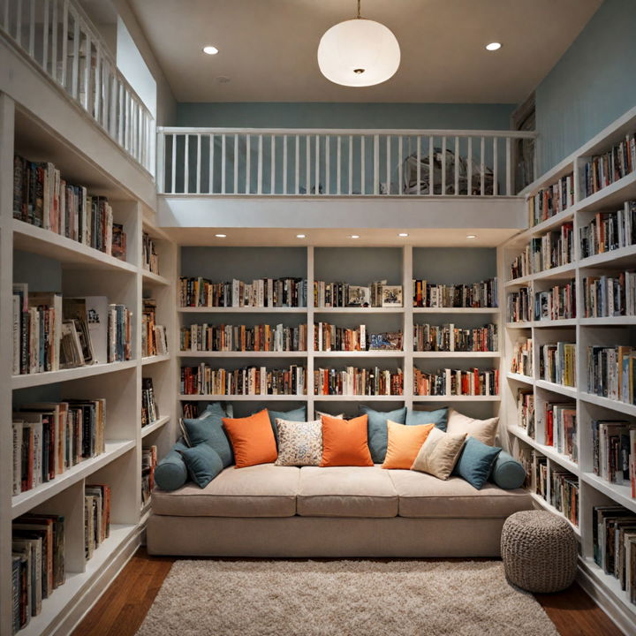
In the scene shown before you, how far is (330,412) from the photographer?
4.73m

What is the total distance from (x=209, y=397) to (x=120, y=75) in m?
2.54

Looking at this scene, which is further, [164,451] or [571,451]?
[164,451]

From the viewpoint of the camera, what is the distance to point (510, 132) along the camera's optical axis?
3859mm

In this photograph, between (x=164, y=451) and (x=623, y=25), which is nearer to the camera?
(x=623, y=25)

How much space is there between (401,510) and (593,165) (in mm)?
2346

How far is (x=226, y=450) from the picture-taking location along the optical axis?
12.7 feet

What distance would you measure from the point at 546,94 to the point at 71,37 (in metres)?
3.58

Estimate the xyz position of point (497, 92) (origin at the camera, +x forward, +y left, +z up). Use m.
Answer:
(4.54, -1.58, 1.98)

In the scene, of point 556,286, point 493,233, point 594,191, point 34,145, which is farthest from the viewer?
point 493,233

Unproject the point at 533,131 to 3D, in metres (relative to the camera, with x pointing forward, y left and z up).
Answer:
(4.32, -1.80, 1.57)

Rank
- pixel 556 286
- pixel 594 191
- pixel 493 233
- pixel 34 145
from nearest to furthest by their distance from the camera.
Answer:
pixel 34 145, pixel 594 191, pixel 556 286, pixel 493 233

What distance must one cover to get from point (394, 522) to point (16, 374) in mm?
2383

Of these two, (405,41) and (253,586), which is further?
(405,41)

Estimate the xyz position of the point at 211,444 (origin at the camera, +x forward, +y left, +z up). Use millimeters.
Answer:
(3785, 781, -930)

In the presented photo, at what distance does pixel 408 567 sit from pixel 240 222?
2.57 meters

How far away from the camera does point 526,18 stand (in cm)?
342

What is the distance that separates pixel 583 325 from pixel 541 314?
714 mm

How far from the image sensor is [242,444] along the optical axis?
3887 millimetres

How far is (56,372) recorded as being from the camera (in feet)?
7.43

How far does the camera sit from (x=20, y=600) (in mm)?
2074

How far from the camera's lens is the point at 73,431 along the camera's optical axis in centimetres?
262

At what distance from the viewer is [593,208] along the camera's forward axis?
2916 millimetres
